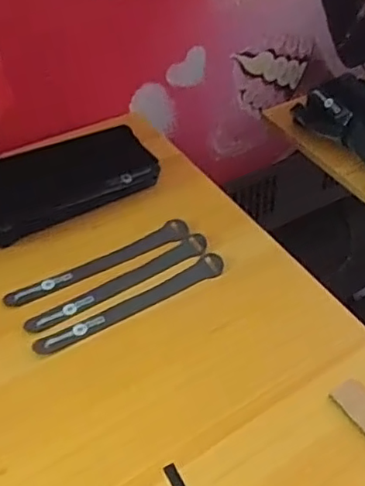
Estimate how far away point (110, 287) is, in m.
0.581
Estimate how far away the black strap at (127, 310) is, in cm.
56.4
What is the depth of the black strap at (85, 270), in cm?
60.0
